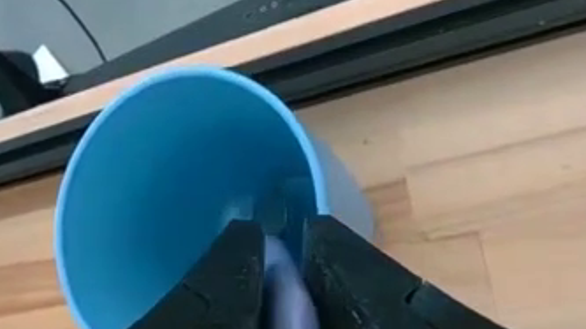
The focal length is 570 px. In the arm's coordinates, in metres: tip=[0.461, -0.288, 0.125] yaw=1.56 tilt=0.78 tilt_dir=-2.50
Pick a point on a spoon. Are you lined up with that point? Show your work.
Spoon: at (287, 315)
Spot straight below the gripper: (430, 250)
Gap right in the picture ≈ 0.010 m (measured in the arm's xy plane; from this camera angle, the point appears left of the landing spot)
Gap up in the picture ≈ -0.014 m
Picture right, in the arm's axes = (cos(yaw), sin(yaw)) = (cos(1.56), sin(1.56)) = (0.011, 1.000)
Picture up, in the arm's axes = (-sin(yaw), cos(yaw)) = (-1.000, 0.011)
Move = gap right × picture right + gap up × picture up = 0.010 × (0.011, 1.000) + (-0.014) × (-1.000, 0.011) = (0.014, 0.010) m
New position = tip + move = (0.461, -0.288) + (0.014, 0.010) = (0.475, -0.278) m
Distance to move = √(0.014² + 0.010²) = 0.017 m
Lined up (within 0.02 m)? 0.017 < 0.02, so yes
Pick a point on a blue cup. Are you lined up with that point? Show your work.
Blue cup: at (178, 194)
Spot straight below the gripper: (430, 250)
Gap right in the picture ≈ -0.063 m
Gap up in the picture ≈ 0.017 m
Picture right, in the arm's axes = (cos(yaw), sin(yaw)) = (cos(1.56), sin(1.56)) = (0.011, 1.000)
Picture up, in the arm's axes = (-sin(yaw), cos(yaw)) = (-1.000, 0.011)
Move = gap right × picture right + gap up × picture up = -0.063 × (0.011, 1.000) + 0.017 × (-1.000, 0.011) = (-0.018, -0.063) m
New position = tip + move = (0.461, -0.288) + (-0.018, -0.063) = (0.443, -0.351) m
Distance to move = √((-0.018)² + (-0.063)²) = 0.066 m
Lined up (within 0.02 m)? 0.066 ≥ 0.02, so no
